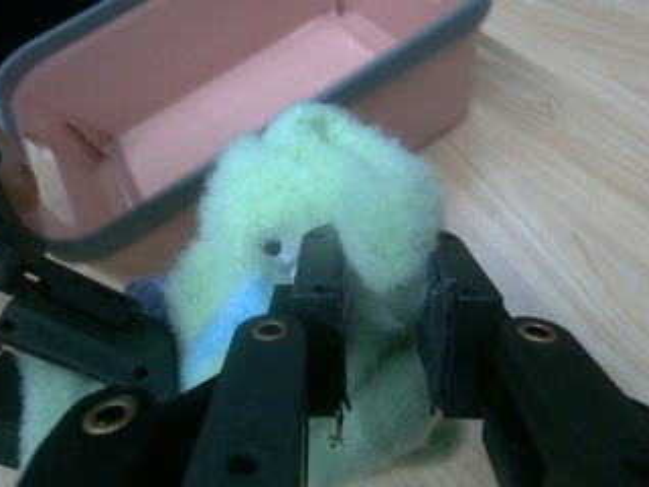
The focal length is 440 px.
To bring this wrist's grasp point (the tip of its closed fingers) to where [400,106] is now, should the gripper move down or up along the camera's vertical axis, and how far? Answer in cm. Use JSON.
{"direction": "up", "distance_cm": 8.1}

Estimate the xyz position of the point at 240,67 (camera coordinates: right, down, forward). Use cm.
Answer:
(-7.0, -14.6, 36.8)

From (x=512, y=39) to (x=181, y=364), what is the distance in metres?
0.329

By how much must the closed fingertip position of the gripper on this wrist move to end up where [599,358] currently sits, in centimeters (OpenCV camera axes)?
(11.5, 4.6, 8.7)

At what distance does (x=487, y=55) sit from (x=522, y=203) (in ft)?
0.425

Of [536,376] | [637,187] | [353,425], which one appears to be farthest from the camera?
[637,187]

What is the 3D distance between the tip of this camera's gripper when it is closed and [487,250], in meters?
0.149

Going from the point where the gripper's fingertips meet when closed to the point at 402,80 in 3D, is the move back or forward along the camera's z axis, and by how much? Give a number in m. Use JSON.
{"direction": "forward", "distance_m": 0.113}

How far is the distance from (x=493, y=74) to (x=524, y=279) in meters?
0.157

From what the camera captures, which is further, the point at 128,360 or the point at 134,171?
the point at 134,171

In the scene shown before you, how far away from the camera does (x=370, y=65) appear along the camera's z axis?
205 millimetres

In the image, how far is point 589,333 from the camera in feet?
0.674

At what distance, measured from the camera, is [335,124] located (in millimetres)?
93

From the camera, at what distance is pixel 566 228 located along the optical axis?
9.24 inches

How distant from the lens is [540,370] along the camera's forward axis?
0.199 ft

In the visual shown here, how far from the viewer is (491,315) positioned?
0.073m

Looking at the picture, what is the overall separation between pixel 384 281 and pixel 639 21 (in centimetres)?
33.6

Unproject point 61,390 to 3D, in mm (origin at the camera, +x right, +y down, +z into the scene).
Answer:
(-59, 33, 99)

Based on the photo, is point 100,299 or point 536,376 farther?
point 100,299

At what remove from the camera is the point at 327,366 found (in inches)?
2.93

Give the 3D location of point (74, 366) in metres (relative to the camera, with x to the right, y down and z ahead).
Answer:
(-0.053, 0.026, 0.094)

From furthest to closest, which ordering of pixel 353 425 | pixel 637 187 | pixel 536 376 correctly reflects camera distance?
pixel 637 187
pixel 353 425
pixel 536 376

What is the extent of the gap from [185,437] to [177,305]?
3.7 cm

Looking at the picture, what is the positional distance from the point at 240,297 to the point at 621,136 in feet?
0.872

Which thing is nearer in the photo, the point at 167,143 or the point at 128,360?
the point at 128,360

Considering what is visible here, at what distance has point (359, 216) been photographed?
0.284 ft

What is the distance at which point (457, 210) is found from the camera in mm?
256
